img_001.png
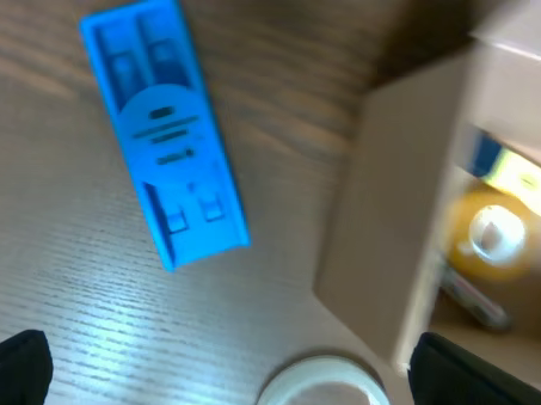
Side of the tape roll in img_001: right.
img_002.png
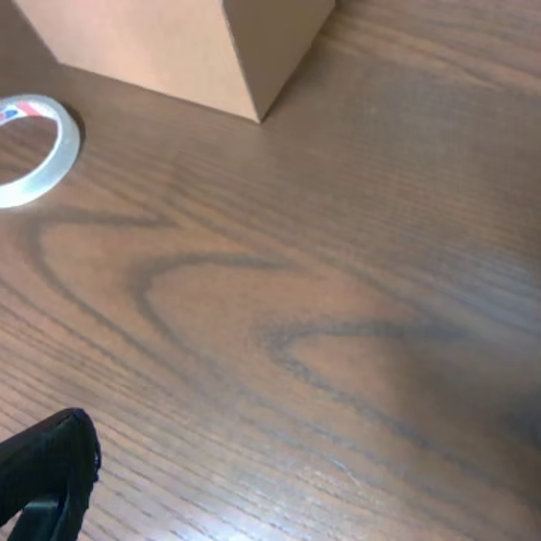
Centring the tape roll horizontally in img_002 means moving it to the right.
